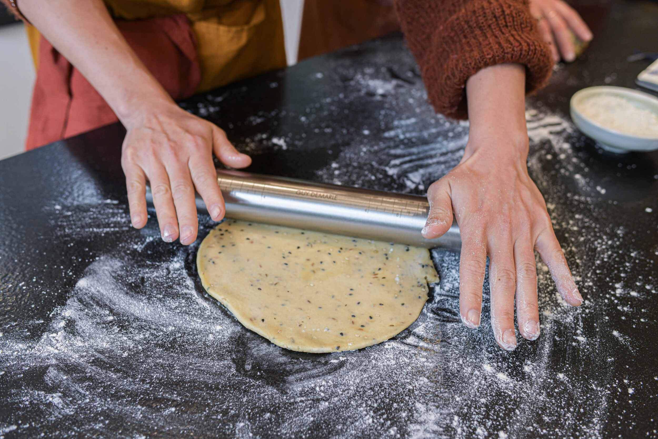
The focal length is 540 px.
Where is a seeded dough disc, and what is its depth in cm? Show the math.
Location: (313, 284)
Opposite edges: (199, 268), (425, 299)
Apparent span = sqrt((425 - 199)**2 + (299 - 268)**2) = 228 px
Real span ~ 19.8 cm
Depth = focal length * real span / apparent span = 540 * 19.8 / 228 = 46.9 cm
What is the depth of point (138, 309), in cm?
43.6
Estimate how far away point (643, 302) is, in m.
0.462
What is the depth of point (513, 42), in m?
0.516
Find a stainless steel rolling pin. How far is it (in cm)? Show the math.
Location: (328, 209)
Opposite edges: (149, 188), (457, 230)
Apparent span = sqrt((457 - 149)**2 + (230 - 188)**2) = 311 px
Real span ~ 28.1 cm
Depth = focal length * real span / apparent span = 540 * 28.1 / 311 = 48.8 cm
